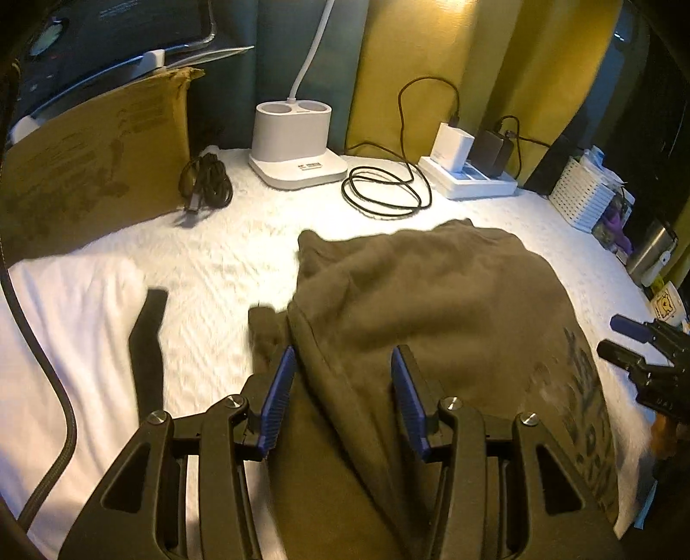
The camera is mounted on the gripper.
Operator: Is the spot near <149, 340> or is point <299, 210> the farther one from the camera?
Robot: point <299, 210>
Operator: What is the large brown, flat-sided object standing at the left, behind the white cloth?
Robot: It is a cardboard box.
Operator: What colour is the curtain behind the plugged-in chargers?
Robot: The curtain behind the chargers is yellow.
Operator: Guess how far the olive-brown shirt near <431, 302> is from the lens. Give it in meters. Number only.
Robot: 0.157
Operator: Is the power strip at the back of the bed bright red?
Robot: No, it's white.
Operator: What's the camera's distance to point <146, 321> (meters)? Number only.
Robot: 0.129
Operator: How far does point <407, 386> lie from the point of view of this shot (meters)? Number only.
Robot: 0.092
